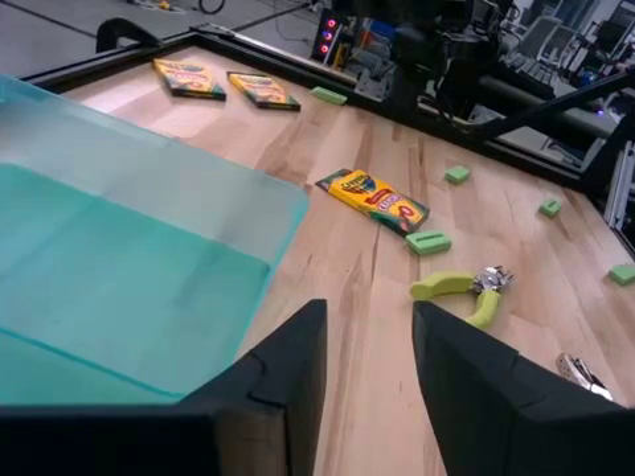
The bright green block seen at x=549, y=209 sideways from the fingers: how far? Measure in cm.
=> Right by 22.7 cm
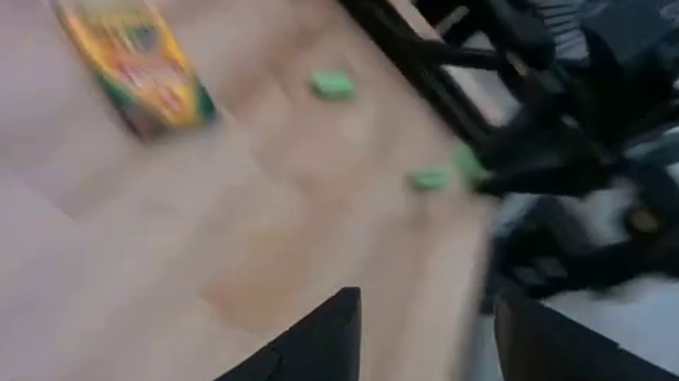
The green block seen at x=331, y=83 sideways from the fingers: how far? Measure in cm.
=> Left by 6.7 cm
